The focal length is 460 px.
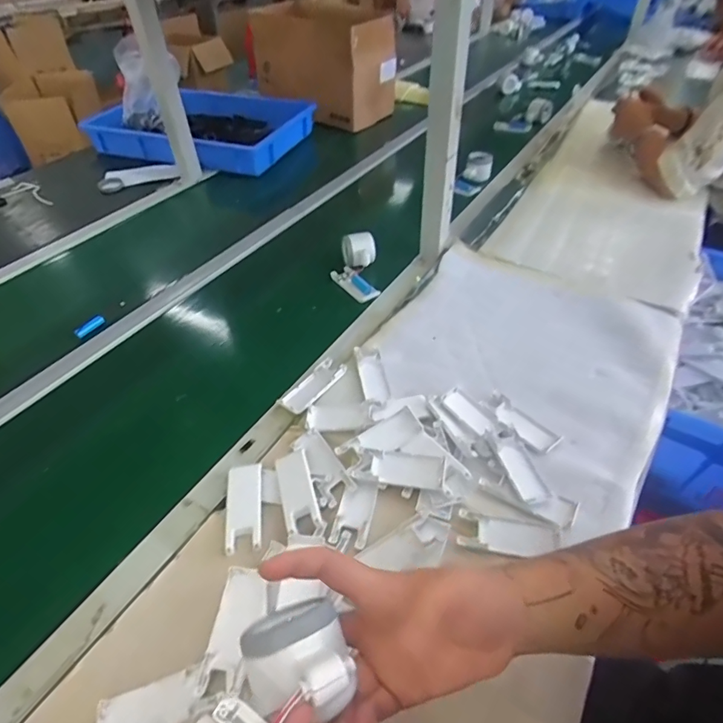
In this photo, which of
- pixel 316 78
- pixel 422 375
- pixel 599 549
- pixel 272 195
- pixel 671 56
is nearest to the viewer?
pixel 599 549

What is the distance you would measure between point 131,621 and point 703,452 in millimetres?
770

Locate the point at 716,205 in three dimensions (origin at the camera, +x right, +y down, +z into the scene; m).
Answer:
(0.819, -0.359, 1.064)

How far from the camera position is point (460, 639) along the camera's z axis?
0.292 meters

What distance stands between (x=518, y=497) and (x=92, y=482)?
0.581 meters

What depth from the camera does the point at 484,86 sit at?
1.877 m

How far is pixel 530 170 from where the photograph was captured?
46.21 inches

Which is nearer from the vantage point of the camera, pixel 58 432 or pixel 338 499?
pixel 338 499

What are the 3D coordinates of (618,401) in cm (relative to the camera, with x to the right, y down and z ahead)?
(34.8, 5.4, 62.4)

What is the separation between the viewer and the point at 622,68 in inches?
80.76

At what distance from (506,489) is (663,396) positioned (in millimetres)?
274

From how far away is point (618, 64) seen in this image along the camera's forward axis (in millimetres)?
2085

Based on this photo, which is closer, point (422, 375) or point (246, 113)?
point (422, 375)

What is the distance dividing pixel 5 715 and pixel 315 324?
58.7 centimetres

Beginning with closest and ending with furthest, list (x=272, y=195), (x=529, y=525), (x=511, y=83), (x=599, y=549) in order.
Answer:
(x=599, y=549) < (x=529, y=525) < (x=272, y=195) < (x=511, y=83)

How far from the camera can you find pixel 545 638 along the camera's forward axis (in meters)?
0.313

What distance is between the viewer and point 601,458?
56.5cm

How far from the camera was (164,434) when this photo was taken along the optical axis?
28.23 inches

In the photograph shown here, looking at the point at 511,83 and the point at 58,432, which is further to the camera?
the point at 511,83

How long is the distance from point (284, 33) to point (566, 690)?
1.736 m

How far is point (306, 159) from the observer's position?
1.330m

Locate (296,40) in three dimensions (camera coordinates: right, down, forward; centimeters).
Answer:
(-20.1, -99.4, 142.7)

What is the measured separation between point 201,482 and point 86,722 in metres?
0.233
